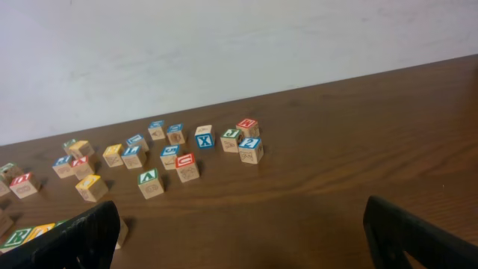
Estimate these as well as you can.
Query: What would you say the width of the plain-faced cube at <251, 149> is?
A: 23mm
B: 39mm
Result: B
